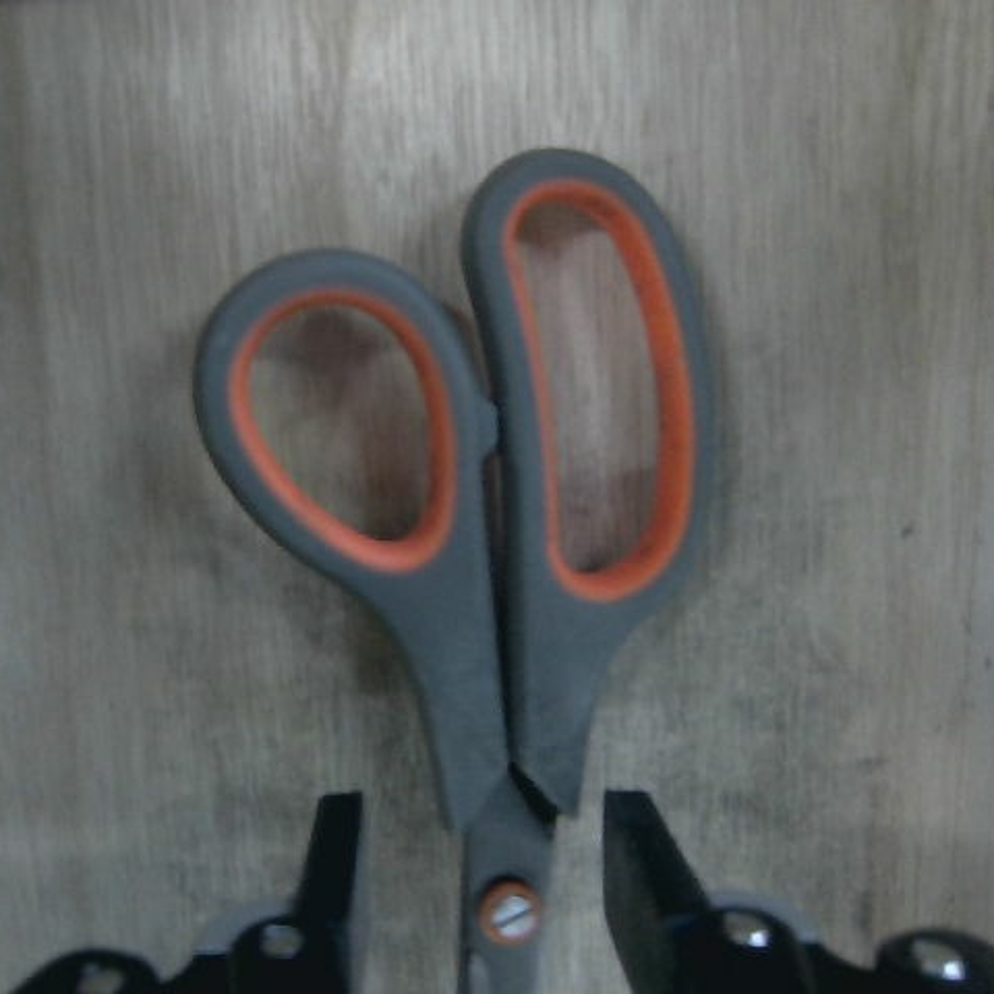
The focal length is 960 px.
* **wrist-cam fingertip alignment to the handle near 570,616:** right: 1.3 cm, up: 4.0 cm
* **sideways and up-down gripper shift to the scissors:** right: 0.4 cm, up: 3.6 cm
